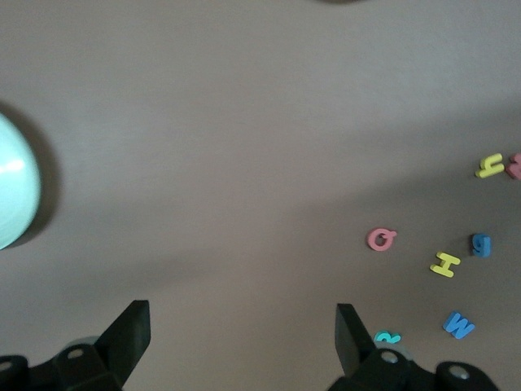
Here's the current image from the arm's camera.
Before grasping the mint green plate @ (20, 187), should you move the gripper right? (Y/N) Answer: N
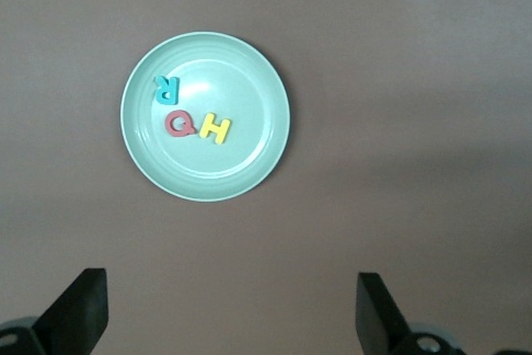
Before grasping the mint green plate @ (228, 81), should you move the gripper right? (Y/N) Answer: N
